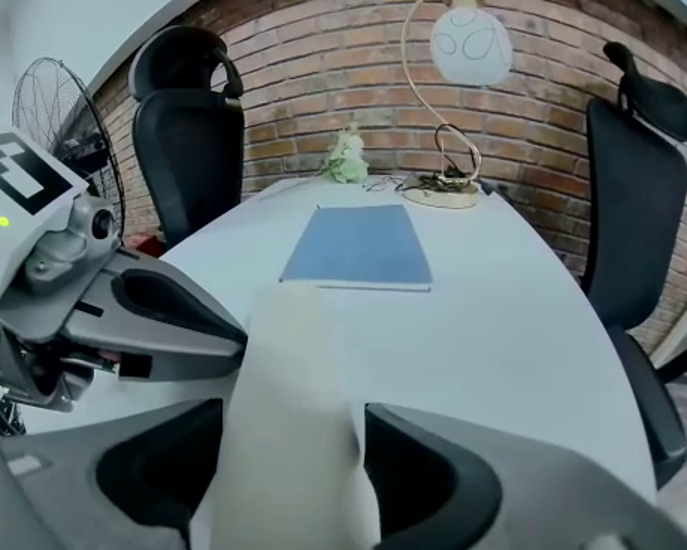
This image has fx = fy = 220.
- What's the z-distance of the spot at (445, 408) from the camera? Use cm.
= 12.5
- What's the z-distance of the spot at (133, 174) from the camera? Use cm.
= 89.0
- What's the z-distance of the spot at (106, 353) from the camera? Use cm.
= 6.5
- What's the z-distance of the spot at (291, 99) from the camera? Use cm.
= 59.5
